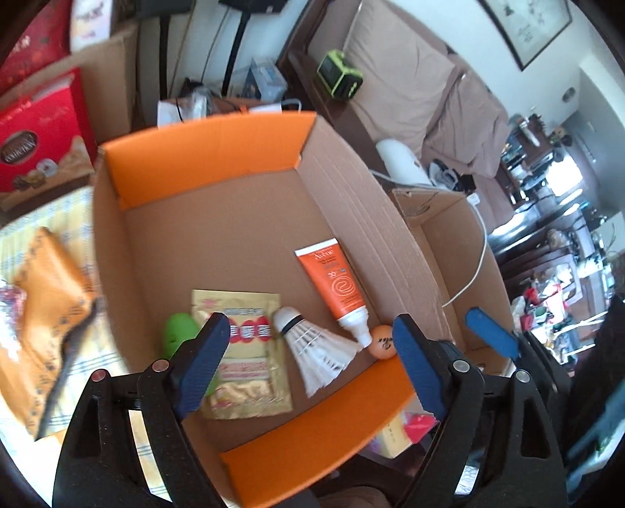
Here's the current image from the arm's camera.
Input: Give a pixel on the orange-edged box, and its distance along the optical axis in inches. Not visible? Then just say 'N/A'.
Output: x=203, y=156, 8.6 inches
Input: Tell me how far into the scene the point at x=470, y=153 sits, measured from the camera. [inches]
Output: approximately 44.7 inches
Input: How far does the point at x=261, y=124 sit from the point at x=361, y=446? [inches]
Output: approximately 11.8 inches
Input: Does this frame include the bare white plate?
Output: no
